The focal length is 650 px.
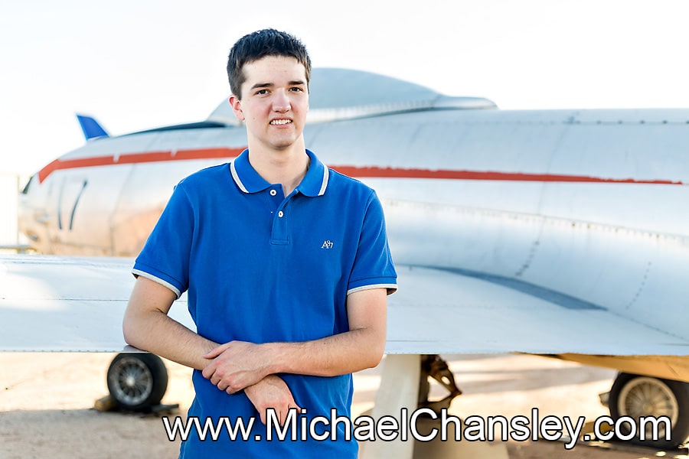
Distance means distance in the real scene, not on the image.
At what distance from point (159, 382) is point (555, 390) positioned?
14.5ft

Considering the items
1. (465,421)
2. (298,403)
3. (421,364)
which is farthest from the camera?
(421,364)

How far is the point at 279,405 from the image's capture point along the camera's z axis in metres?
1.40

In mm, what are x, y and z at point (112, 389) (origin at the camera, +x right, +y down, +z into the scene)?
(-2272, 1566, 6359)

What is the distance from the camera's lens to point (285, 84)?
1492mm

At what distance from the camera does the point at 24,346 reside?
1971 millimetres

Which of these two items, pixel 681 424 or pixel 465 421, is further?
pixel 681 424

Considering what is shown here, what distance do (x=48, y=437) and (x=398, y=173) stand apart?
3686 mm

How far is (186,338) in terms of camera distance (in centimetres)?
146

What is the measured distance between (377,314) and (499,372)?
7356 millimetres

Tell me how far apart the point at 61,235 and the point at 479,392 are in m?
5.16

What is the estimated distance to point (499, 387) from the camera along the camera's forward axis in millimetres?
7609

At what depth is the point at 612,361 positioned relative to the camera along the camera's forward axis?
4.25 metres

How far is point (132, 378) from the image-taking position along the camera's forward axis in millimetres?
6379

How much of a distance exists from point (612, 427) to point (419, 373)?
2.68 m

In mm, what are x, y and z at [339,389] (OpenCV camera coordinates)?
(-12, 378, 1533)

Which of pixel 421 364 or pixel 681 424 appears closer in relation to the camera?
pixel 421 364

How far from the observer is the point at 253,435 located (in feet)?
4.66

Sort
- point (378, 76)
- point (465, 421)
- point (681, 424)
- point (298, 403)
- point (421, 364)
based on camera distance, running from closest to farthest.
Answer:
point (298, 403) < point (465, 421) < point (421, 364) < point (681, 424) < point (378, 76)

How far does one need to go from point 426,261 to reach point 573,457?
1996 millimetres

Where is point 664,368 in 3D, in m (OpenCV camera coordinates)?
(1.93, 0.84, 3.91)

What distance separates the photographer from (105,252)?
711cm
